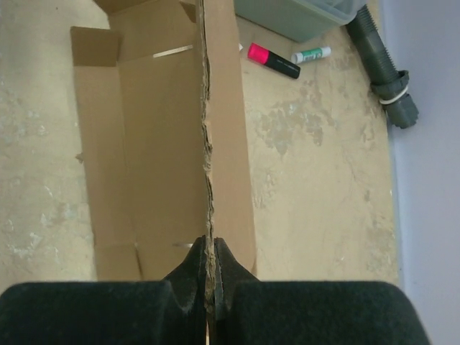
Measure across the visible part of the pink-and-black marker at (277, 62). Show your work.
Actual size ≈ 10.4 cm
Edges: (248, 49), (299, 72)
Size in the image = √((299 - 248)² + (72 - 49)²) = 56 px
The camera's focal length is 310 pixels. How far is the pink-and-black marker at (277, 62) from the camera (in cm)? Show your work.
Distance = focal length · actual size / size in the image = 310 · 10.4 / 56 = 57.6 cm
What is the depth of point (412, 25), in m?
0.64
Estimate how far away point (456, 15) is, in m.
0.57
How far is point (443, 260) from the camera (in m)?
0.59
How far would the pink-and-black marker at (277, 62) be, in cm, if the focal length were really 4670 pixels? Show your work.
Distance = focal length · actual size / size in the image = 4670 · 10.4 / 56 = 867.3 cm
